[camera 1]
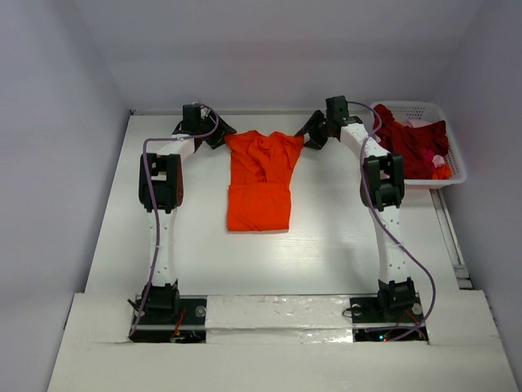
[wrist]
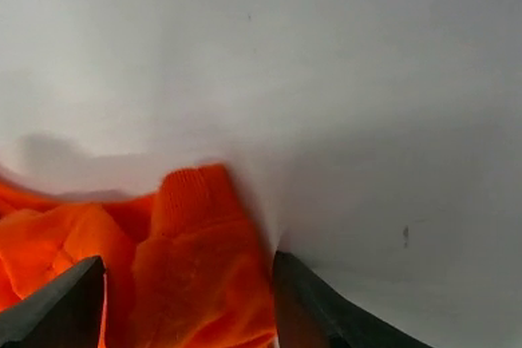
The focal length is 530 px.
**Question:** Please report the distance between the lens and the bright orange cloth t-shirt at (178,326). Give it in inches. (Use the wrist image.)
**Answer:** roughly 5.2 inches

